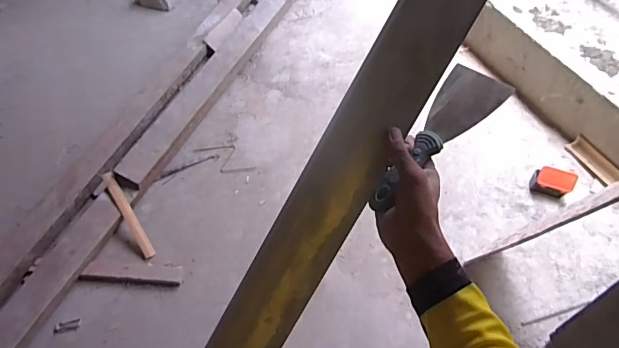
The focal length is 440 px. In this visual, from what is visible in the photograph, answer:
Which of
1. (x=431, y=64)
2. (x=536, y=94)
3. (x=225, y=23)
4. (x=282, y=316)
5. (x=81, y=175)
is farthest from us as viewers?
(x=225, y=23)

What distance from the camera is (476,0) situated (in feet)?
1.438

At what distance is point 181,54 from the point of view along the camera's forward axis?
206.3 cm

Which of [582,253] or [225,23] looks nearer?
[582,253]

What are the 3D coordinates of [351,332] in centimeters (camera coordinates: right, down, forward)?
(13.6, 51.4, 143.5)

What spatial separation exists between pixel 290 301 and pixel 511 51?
1.826 meters

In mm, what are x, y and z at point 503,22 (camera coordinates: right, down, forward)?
(853, -664, 1940)

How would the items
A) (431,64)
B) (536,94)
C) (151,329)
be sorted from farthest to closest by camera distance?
(536,94) → (151,329) → (431,64)

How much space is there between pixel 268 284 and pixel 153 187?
1370mm

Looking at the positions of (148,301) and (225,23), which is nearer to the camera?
(148,301)

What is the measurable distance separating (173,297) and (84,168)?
64.0 cm

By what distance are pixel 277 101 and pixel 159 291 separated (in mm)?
976

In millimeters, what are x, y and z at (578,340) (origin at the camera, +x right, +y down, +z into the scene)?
(681, 422, 1119)

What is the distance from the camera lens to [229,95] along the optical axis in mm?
2071

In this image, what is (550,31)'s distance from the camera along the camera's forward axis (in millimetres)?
1860

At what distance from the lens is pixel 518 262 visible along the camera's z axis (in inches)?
61.40

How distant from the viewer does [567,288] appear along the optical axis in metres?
1.506

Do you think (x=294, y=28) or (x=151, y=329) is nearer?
(x=151, y=329)

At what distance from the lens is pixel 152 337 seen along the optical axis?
1.456 metres

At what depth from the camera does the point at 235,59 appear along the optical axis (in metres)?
2.006

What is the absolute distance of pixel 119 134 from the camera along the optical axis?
179.8cm

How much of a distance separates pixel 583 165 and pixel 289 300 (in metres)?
1.679

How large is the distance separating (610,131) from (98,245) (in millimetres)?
1919
